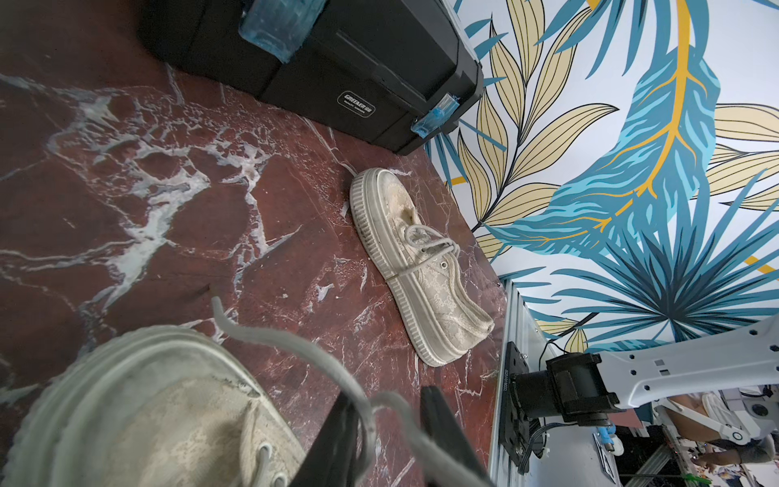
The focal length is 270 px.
<question>Work out how far the shoe at (412, 254) is from the camera's viewpoint. Report lengths in inches. A rough figure will do. Number only.</question>
<answer>13</answer>
<question>Work out how far the black toolbox is from the camera's viewpoint. Report lengths in inches. A rough figure will do. Number only.</question>
<answer>12</answer>
<question>how long the shoe at (412, 254) is in inches? A rough figure will do. Number only.</question>
<answer>9</answer>
<question>Quick check: the shoe at (412, 254) wider than 2 in?</question>
<answer>Yes.</answer>
<question>Can you estimate how far the black toolbox at (385, 54) is from the shoe at (412, 254) in inches? A rough figure will do. Number only.</question>
<answer>8</answer>
